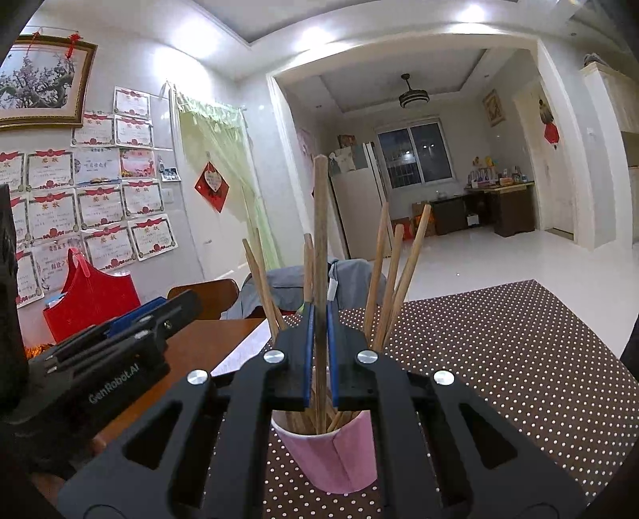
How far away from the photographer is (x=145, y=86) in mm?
995

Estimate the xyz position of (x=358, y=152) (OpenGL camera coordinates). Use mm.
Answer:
(581, 1341, -3327)

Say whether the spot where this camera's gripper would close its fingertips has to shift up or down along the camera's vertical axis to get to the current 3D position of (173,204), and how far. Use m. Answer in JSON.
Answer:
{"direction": "up", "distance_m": 0.279}

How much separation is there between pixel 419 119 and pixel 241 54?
3.424 metres

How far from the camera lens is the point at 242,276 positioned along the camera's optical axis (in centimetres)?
193.1

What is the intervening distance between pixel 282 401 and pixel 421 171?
183.33 inches

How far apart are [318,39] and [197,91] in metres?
1.178

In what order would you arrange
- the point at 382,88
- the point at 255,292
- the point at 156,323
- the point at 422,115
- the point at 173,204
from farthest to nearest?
the point at 422,115 → the point at 382,88 → the point at 173,204 → the point at 255,292 → the point at 156,323

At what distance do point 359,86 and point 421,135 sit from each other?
62.69 inches

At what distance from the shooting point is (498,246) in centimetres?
251.7

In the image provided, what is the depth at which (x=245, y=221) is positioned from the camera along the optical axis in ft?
6.948

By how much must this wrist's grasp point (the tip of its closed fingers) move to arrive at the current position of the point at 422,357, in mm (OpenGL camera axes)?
(153, -127, -184)

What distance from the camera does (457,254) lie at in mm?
2729

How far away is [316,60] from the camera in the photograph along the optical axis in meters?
1.845

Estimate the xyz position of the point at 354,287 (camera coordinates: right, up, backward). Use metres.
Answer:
(0.094, -0.105, -0.629)

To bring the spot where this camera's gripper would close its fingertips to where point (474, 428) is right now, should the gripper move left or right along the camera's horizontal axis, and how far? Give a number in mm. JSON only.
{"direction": "right", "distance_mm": 46}

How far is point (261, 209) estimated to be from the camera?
7.315 ft

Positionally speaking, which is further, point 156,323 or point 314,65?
point 314,65

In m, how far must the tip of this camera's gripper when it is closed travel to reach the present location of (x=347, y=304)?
0.511

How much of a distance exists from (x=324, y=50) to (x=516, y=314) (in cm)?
245.9

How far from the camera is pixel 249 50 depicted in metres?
1.605

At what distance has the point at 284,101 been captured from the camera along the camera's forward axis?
215.6cm

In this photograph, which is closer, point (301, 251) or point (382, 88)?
point (301, 251)

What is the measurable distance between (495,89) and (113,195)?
4620 mm

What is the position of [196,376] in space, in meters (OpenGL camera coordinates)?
(-0.041, -0.044, -0.068)

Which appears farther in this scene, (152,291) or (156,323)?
(152,291)

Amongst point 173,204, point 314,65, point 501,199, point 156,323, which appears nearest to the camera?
point 156,323
